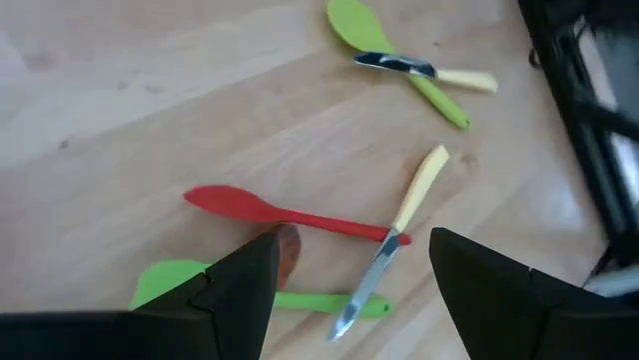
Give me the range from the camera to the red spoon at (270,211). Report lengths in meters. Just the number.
0.240
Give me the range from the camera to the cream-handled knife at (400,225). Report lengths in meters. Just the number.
0.286
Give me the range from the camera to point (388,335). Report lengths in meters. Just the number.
0.292
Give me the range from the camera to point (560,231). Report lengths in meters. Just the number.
0.441
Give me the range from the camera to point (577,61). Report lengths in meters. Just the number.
0.458
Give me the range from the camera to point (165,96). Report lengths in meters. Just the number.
0.224
